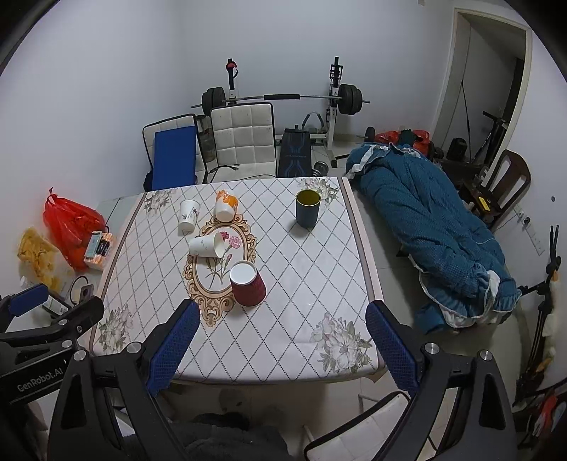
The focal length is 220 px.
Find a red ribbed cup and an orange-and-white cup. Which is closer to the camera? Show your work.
Red ribbed cup: at (247, 283), depth ≈ 46.7 cm
Orange-and-white cup: at (225, 205), depth ≈ 67.1 cm
Comparison: 46.7 < 67.1
Closer to the camera: red ribbed cup
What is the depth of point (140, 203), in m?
0.81
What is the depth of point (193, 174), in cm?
123.9
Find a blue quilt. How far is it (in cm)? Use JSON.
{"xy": [432, 234], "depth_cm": 105.6}
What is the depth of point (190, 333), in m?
0.11
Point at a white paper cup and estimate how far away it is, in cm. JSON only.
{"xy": [207, 245], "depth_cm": 58.6}
